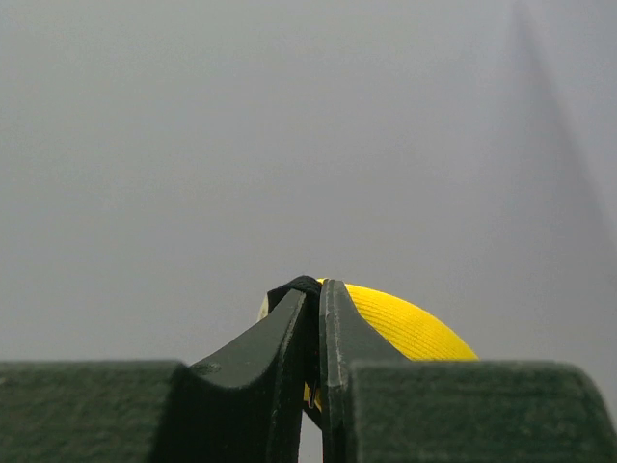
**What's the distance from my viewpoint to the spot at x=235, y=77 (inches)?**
Close to 24.3 in.

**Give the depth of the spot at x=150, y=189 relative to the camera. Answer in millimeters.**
Approximately 576 mm.

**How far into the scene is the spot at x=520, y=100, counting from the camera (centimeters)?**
It's about 69.7 cm away.

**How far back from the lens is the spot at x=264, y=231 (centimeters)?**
Roughly 59.7 cm.

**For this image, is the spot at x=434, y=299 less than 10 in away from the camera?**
nope

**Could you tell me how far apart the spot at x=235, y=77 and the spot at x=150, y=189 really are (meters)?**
Somewhere around 0.202 m.

